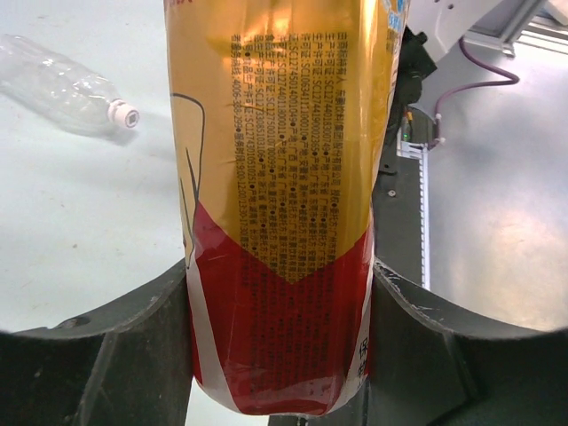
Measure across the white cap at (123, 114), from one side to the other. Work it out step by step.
Actual size ≈ 2.9 cm
Edge pixels: (117, 125), (129, 105)
Size in pixels = sqrt((129 - 117)^2 + (125 - 105)^2) = 23 px
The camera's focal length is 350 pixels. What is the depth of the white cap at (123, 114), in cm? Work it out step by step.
Distance = focal length * actual size / size in pixels = 350 * 2.9 / 23 = 44.1 cm
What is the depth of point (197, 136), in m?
0.085
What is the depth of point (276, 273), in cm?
9.2
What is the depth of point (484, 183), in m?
0.499
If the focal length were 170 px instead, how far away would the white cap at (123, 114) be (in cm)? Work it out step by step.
Distance = focal length * actual size / size in pixels = 170 * 2.9 / 23 = 21.4 cm
